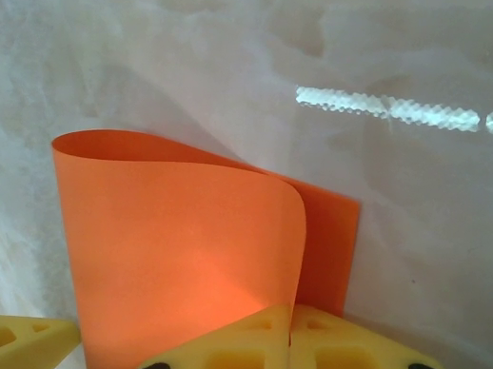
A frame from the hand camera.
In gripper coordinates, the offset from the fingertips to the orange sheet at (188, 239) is 1.1 inches left, 0.5 inches up and 0.7 inches forward.
